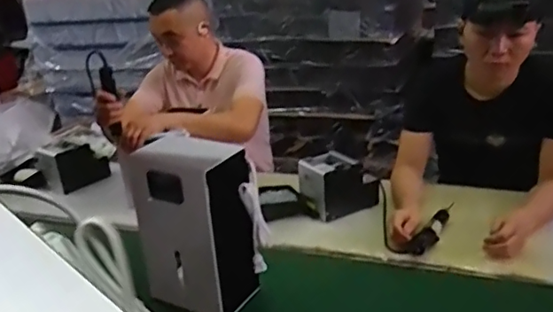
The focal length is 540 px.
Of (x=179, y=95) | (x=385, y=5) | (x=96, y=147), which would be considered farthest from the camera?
(x=385, y=5)

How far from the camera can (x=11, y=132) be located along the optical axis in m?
1.92

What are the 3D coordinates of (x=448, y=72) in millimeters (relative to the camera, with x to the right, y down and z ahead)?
(537, -261, 1684)

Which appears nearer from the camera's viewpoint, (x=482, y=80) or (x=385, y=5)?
(x=482, y=80)

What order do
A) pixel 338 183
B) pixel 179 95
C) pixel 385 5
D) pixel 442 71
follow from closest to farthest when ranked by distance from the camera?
pixel 338 183 < pixel 442 71 < pixel 179 95 < pixel 385 5

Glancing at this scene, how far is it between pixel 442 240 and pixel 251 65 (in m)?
0.89

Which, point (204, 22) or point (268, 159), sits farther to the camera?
point (268, 159)

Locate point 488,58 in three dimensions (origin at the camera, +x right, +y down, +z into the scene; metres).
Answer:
(0.509, -0.235, 1.295)

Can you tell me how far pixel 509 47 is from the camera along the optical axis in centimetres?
128.1

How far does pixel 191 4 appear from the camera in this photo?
1.75 metres

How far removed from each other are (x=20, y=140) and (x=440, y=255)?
1.47 m

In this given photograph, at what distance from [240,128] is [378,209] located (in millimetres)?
500

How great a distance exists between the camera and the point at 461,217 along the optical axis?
56.02 inches

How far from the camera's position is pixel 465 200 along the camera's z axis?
149.9cm

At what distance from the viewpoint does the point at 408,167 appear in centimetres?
155.8

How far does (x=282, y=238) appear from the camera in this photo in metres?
1.34

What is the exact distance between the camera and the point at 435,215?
1404 millimetres

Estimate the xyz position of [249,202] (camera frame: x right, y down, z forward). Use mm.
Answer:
(-54, 94, 1089)

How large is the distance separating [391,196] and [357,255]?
0.25 m

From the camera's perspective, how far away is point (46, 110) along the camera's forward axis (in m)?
2.32

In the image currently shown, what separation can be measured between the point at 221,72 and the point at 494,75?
91.8 cm

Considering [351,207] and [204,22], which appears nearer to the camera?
[351,207]

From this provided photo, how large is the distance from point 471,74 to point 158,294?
0.93 metres
